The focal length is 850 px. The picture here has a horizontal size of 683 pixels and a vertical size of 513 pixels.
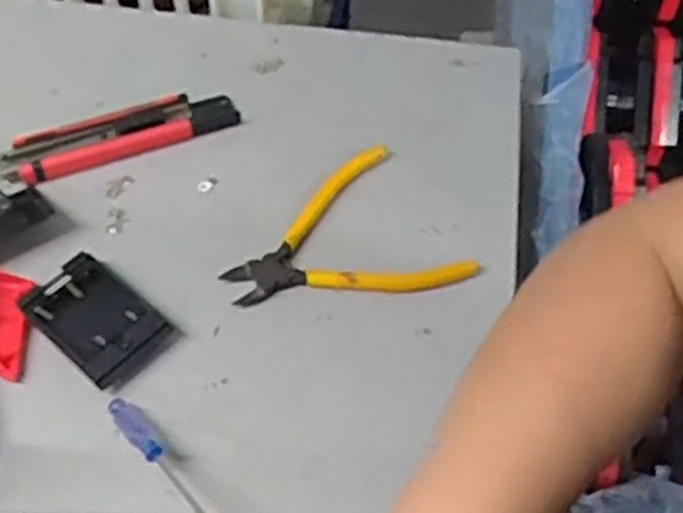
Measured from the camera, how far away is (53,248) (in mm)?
529

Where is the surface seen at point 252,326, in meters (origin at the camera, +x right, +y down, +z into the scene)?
(-0.053, 0.042, 0.504)

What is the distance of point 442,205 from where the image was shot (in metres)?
0.563

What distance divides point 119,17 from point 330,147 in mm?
221

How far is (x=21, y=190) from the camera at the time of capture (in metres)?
0.562

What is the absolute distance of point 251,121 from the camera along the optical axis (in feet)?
1.984

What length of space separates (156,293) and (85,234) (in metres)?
0.066

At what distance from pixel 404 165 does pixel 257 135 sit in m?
0.108

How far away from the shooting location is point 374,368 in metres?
0.500

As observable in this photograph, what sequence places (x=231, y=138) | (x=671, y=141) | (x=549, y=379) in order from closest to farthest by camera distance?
(x=549, y=379) → (x=231, y=138) → (x=671, y=141)

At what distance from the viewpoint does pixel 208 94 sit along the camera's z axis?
2.038 ft

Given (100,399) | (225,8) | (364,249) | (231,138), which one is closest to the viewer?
(100,399)

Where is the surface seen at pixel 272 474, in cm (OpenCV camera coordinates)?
(-3.7, 11.5, 44.8)

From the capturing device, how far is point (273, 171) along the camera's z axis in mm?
587

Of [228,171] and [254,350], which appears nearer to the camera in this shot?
[254,350]

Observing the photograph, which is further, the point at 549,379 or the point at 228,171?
the point at 228,171

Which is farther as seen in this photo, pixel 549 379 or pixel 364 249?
pixel 364 249

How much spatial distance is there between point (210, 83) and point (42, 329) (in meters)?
0.228

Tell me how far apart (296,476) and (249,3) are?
1.302 feet

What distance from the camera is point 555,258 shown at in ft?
1.225

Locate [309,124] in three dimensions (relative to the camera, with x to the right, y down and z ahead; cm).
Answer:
(-2.3, -9.5, 61.1)

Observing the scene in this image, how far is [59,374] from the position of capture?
0.474 metres

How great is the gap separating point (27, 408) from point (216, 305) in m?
0.120
